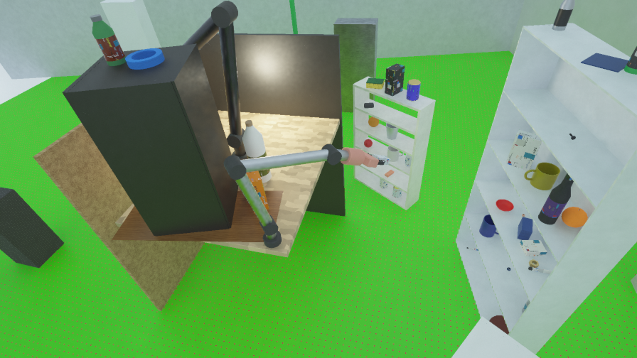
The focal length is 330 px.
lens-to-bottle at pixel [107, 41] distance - 102 cm.
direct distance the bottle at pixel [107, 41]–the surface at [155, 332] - 163 cm.
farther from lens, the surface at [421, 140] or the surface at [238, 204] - The surface at [421, 140].
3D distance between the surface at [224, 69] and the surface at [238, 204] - 58 cm.
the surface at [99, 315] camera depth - 205 cm.
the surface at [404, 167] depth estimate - 233 cm.
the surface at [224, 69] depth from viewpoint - 137 cm.
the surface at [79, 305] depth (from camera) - 211 cm.
